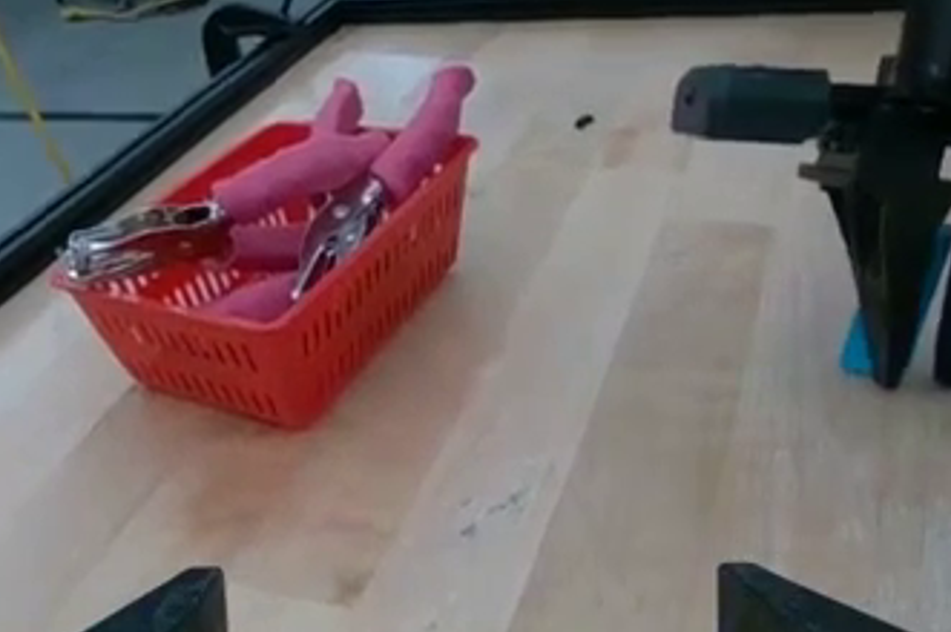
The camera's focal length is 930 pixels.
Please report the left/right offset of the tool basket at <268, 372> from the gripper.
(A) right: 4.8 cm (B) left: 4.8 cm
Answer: (B)
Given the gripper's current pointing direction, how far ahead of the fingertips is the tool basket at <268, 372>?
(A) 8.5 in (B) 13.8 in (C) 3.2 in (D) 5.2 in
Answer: (A)
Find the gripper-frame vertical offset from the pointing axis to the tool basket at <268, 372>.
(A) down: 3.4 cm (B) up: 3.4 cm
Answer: (A)
